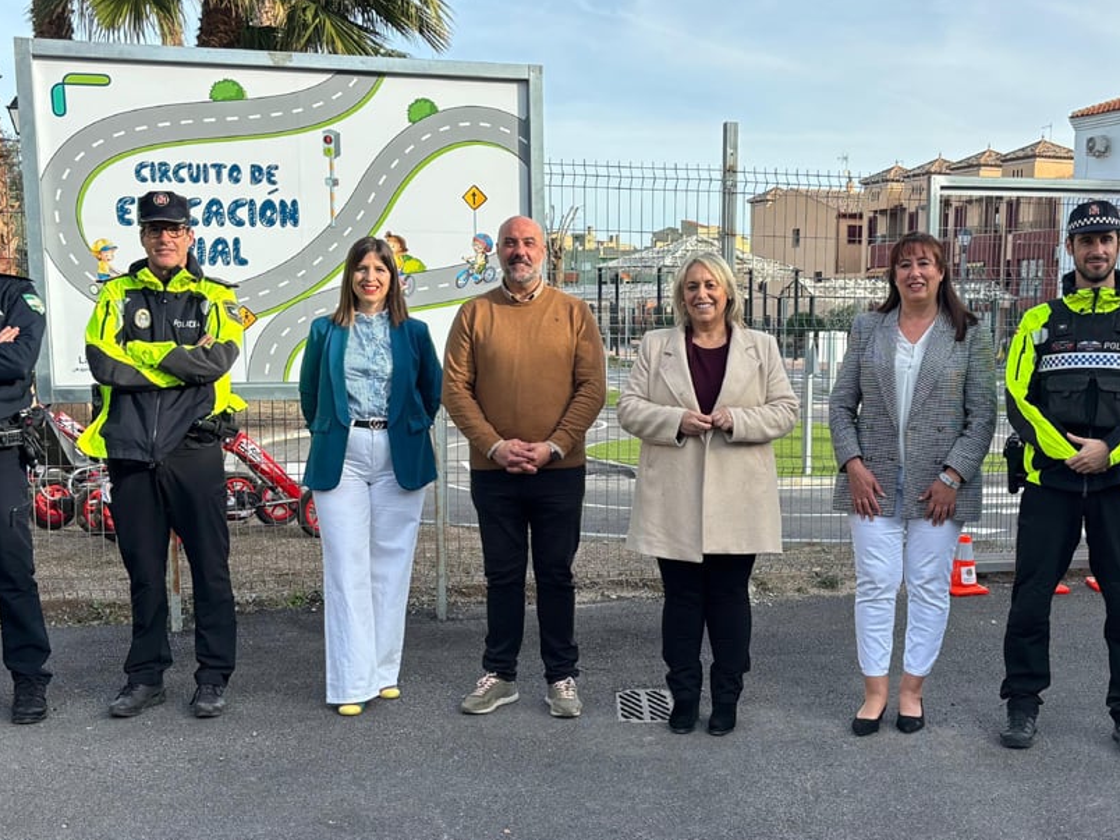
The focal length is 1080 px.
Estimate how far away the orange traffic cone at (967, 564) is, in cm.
640.2
